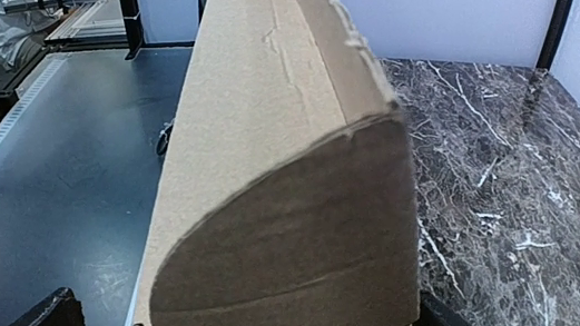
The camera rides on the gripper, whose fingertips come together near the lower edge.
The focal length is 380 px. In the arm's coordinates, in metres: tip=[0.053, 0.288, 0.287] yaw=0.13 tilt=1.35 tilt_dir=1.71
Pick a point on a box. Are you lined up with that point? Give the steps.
Box: at (278, 280)
Going straight down, the gripper lands at: (243, 316)
Offset right in the picture ≈ 0.007 m
Offset up in the picture ≈ -0.009 m (measured in the arm's xy plane; from this camera angle, the point appears above the landing spot)
Picture right, in the arm's axes = (cos(yaw), sin(yaw)) = (cos(0.13), sin(0.13)) = (0.992, 0.130)
Picture up, in the arm's axes = (-sin(yaw), cos(yaw)) = (-0.130, 0.992)
Move = offset right × picture right + offset up × picture up = 0.007 × (0.992, 0.130) + (-0.009) × (-0.130, 0.992) = (0.008, -0.008) m
New position = tip + move = (0.053, 0.288) + (0.008, -0.008) = (0.061, 0.280) m
Length of the move = √(0.008² + (-0.008)²) = 0.011 m
Lined up (within 0.02 m)? 0.011 < 0.02, so yes
